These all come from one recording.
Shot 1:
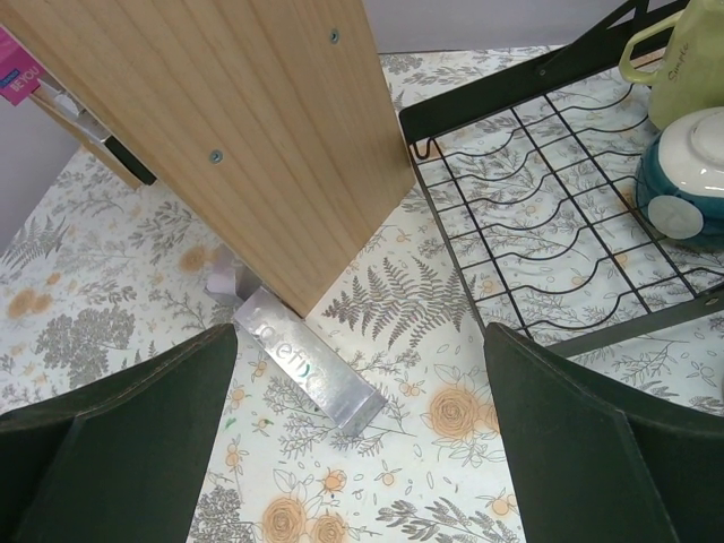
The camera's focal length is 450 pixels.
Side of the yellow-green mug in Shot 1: right.
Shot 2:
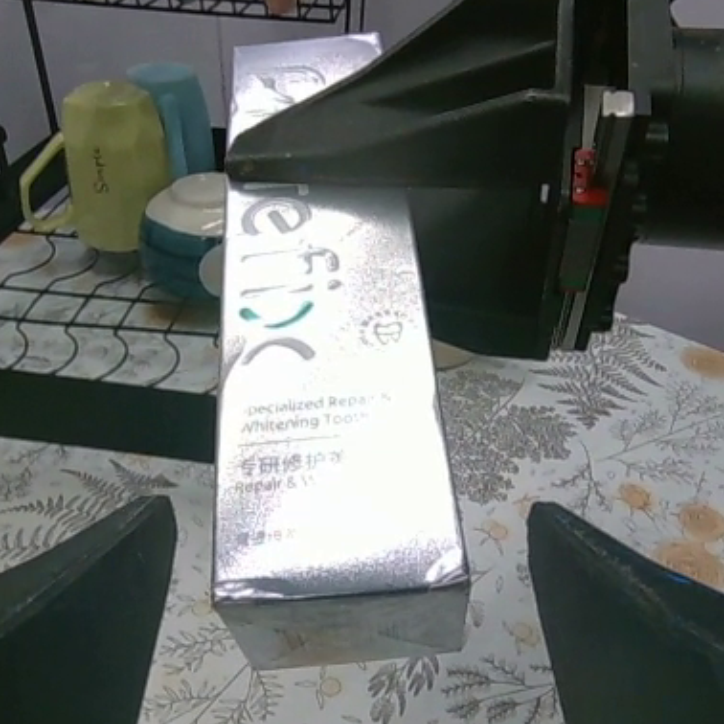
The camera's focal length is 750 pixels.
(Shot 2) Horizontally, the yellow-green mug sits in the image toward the left.
